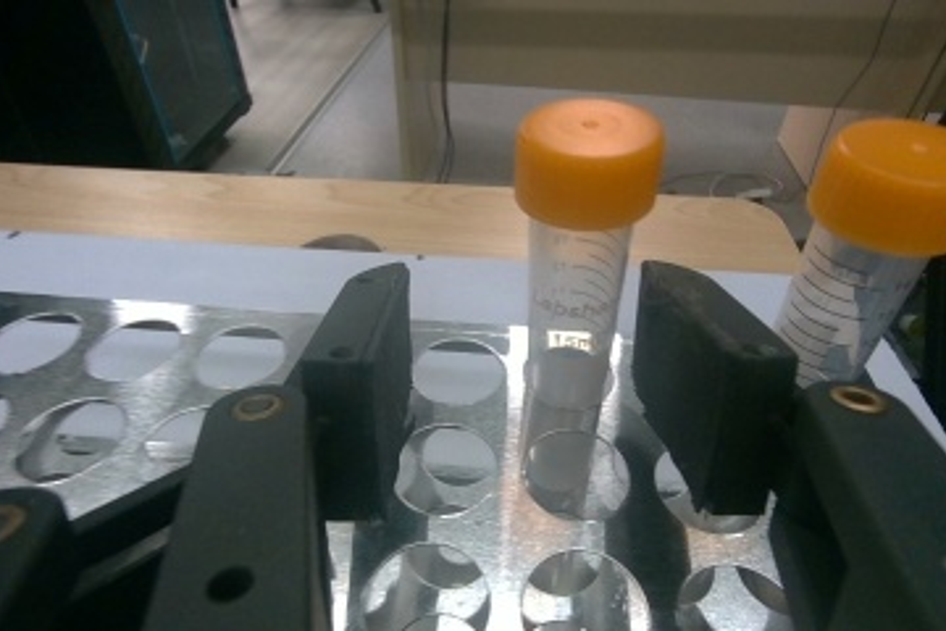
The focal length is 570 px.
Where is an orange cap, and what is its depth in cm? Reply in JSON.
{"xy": [589, 148], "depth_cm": 7.7}
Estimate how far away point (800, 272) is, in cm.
9.9
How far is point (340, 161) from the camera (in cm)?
176.8
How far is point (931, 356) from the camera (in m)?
1.065
